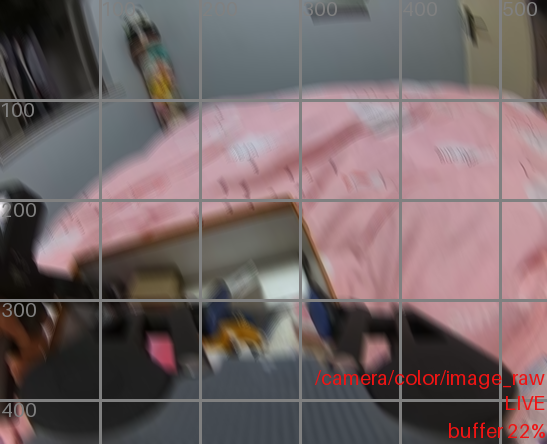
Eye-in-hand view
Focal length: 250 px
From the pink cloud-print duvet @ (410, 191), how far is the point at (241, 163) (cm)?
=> 38.2
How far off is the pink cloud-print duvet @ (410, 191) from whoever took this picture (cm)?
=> 30.2
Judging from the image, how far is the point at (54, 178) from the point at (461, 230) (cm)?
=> 172.8
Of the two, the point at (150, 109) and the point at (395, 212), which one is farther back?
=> point at (150, 109)
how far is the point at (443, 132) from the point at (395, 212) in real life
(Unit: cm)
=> 46.2
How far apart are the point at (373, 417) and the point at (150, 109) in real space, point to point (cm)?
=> 231.6
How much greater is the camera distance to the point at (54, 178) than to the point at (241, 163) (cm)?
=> 51.5
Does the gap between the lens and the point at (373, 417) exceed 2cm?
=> Yes
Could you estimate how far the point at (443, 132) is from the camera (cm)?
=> 53.7
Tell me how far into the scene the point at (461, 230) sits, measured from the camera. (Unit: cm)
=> 22.1
